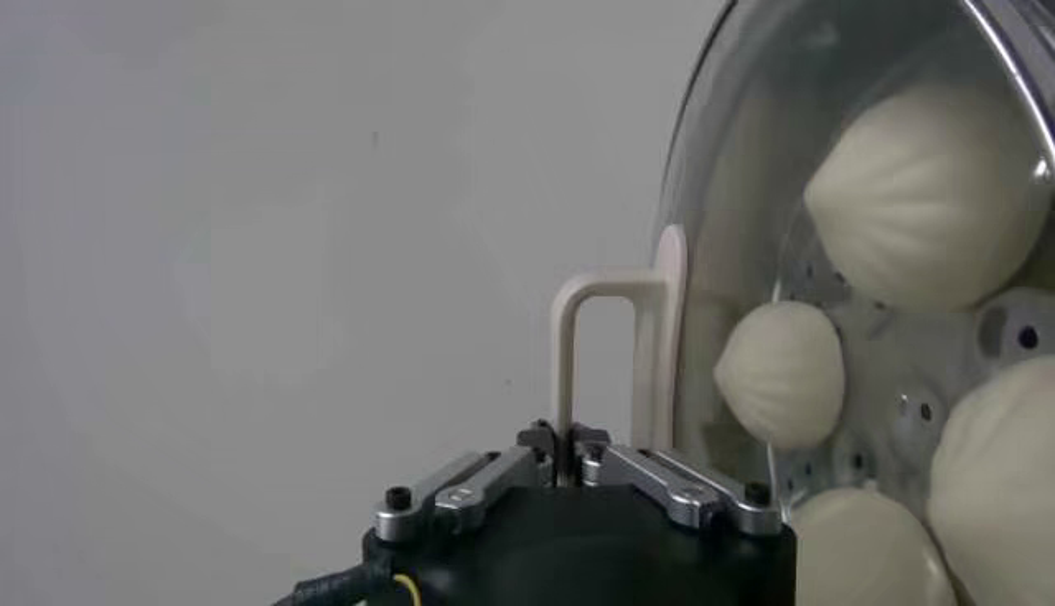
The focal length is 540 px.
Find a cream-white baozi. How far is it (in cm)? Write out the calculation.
Position in the image: (778, 369)
Endpoints: (771, 303), (787, 448)
Size in pixels = sqrt((787 - 771)^2 + (448 - 303)^2) = 146 px
Physical size: about 7.7 cm
Depth = focal length * physical size / size in pixels = 540 * 7.7 / 146 = 28.5 cm
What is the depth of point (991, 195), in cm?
17.3
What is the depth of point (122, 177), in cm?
52.0
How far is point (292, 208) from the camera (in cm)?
52.0
